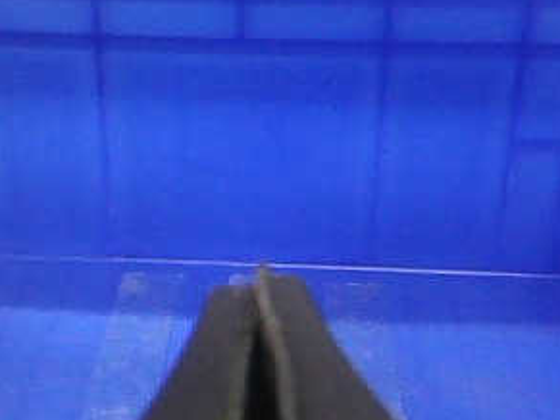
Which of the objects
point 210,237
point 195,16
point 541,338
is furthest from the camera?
point 210,237

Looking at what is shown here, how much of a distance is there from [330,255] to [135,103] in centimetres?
13.2

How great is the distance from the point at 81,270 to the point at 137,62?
119mm

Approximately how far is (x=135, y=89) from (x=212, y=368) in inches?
15.04

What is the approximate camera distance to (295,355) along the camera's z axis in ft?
0.312

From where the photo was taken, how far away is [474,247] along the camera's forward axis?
50.7 cm

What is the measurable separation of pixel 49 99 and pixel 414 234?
7.90 inches

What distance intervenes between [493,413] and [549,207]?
0.120 metres

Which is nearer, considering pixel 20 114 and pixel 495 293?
pixel 20 114

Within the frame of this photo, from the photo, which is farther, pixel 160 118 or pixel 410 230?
pixel 410 230

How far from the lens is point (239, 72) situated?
1.502 feet

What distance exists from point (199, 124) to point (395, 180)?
10.4cm

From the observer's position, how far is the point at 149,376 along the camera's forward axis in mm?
439

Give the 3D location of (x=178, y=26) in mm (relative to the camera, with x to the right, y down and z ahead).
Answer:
(-49, -88, 446)

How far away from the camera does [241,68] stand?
0.457m

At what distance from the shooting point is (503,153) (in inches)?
18.90

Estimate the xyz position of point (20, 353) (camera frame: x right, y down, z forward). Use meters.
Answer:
(-0.121, 0.066, 0.448)

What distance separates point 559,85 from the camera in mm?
463

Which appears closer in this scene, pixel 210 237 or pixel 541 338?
pixel 541 338

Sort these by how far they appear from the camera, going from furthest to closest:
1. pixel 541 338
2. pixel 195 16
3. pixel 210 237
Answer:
pixel 210 237 > pixel 541 338 > pixel 195 16

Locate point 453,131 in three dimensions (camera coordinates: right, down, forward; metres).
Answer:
(0.086, -0.039, 0.474)

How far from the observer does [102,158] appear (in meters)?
0.482

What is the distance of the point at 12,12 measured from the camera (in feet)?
1.454
